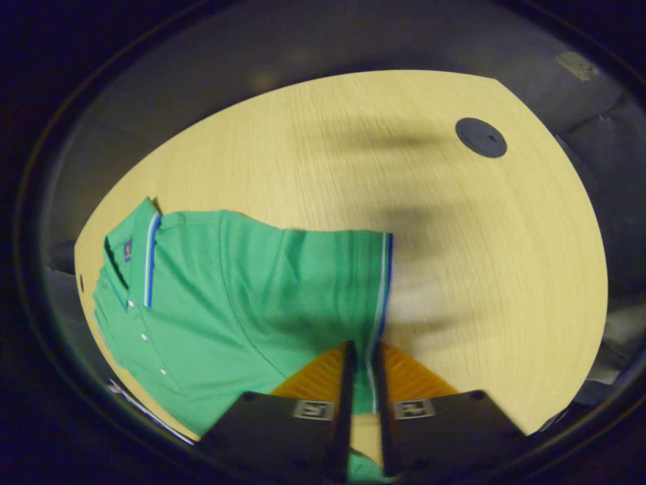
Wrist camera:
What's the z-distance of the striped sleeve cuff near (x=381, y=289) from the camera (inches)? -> roughly 5.1 inches
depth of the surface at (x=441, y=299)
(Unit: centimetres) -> roughly 12.1 centimetres
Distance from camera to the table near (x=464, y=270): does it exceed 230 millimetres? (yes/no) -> no
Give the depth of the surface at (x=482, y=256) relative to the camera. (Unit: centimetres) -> roughly 11.9 centimetres
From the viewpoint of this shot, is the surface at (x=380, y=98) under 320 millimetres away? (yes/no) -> yes
